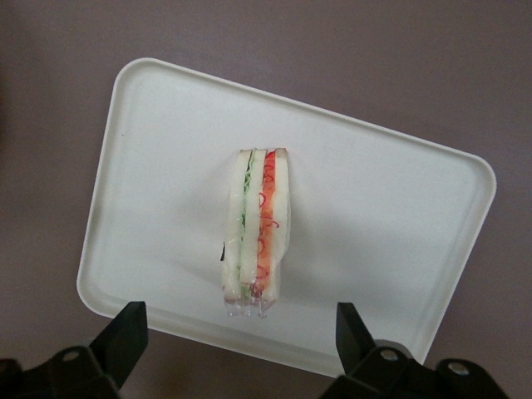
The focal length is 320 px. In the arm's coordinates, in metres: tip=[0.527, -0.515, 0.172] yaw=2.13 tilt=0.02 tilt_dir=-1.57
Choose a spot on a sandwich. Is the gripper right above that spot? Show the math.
Sandwich: pixel (258, 236)
Spot straight below the gripper: (253, 255)
Gap right in the image: about 0.004 m
Gap up in the image: about 0.012 m
Image right, in the arm's axes = (cos(yaw), sin(yaw)) = (cos(2.13), sin(2.13)) = (-0.531, 0.848)
Image up, in the arm's axes = (-sin(yaw), cos(yaw)) = (-0.848, -0.531)
Move = gap right * image right + gap up * image up = 0.004 * (-0.531, 0.848) + 0.012 * (-0.848, -0.531) = (-0.012, -0.003) m
New position = tip + move = (0.527, -0.515) + (-0.012, -0.003) = (0.515, -0.518) m
Distance to move = sqrt((-0.012)^2 + (-0.003)^2) = 0.012 m
Lined up (within 0.02 m)? 0.012 < 0.02, so yes
